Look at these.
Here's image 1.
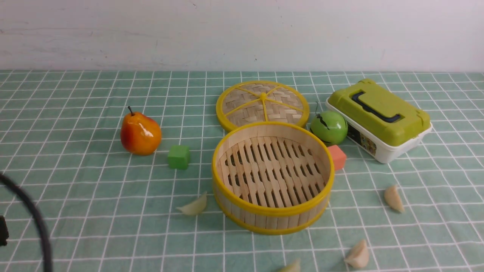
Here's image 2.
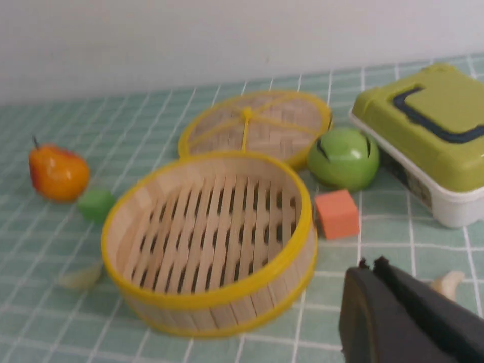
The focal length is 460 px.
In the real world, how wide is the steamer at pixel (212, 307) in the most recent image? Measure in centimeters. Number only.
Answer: 21.0
